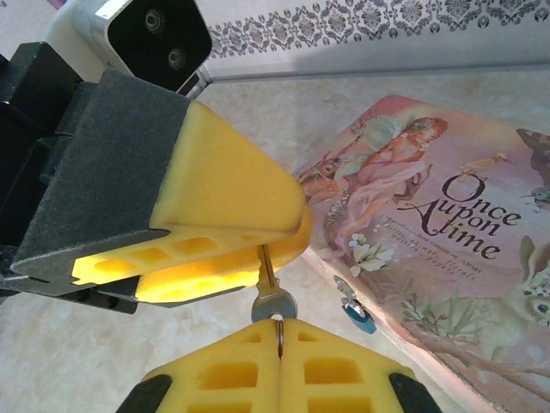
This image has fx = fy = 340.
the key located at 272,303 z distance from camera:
10 centimeters
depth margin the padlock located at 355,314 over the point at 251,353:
19 centimeters
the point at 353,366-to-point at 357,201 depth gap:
21 centimeters
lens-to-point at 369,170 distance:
29 centimeters
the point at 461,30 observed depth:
45 centimeters
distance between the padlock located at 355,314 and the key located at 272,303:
18 centimeters
